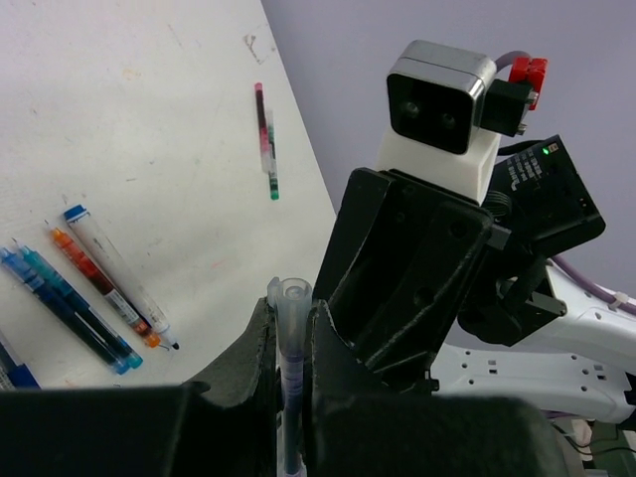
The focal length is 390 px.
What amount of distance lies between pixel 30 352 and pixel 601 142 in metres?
0.719

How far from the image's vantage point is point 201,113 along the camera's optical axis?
0.438 m

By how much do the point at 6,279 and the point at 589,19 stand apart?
72.5cm

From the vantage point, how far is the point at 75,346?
0.261m

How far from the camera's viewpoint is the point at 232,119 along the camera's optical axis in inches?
19.26

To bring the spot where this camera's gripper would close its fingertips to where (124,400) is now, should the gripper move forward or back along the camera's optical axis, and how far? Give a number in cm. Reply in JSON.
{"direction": "back", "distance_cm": 11.6}

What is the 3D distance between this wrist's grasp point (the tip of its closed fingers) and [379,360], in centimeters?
4.6

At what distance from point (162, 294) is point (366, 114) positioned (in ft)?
1.610

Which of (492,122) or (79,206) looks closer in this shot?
(492,122)

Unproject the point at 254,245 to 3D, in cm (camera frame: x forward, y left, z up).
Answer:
(46.6, 8.3, -0.5)

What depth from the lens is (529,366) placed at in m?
0.413

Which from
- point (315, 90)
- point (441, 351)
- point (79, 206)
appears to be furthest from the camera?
point (315, 90)

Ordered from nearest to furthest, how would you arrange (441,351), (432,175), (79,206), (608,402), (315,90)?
(432,175)
(79,206)
(608,402)
(441,351)
(315,90)

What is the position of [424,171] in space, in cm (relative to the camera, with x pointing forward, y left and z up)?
(19.1, -5.0, 3.5)

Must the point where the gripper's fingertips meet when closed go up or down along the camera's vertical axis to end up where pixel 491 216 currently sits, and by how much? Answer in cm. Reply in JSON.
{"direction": "up", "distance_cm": 3.6}

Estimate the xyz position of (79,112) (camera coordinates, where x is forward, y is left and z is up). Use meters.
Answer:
(0.305, 0.195, 0.102)

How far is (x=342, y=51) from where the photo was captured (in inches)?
26.24

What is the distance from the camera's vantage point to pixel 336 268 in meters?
0.183

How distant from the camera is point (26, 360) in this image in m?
0.235

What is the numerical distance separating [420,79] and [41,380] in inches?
10.94

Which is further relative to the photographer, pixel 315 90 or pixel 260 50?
pixel 315 90

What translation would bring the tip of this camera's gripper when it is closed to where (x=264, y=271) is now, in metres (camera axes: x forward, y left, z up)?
(0.324, 0.064, -0.012)

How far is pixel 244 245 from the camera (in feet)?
1.478

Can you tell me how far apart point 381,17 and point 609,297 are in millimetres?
538

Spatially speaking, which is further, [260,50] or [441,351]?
[260,50]

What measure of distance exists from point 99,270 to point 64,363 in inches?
2.60

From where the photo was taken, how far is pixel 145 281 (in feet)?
1.056
